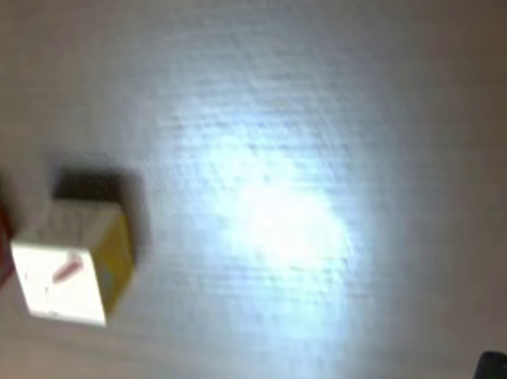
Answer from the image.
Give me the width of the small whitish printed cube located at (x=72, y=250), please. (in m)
0.041
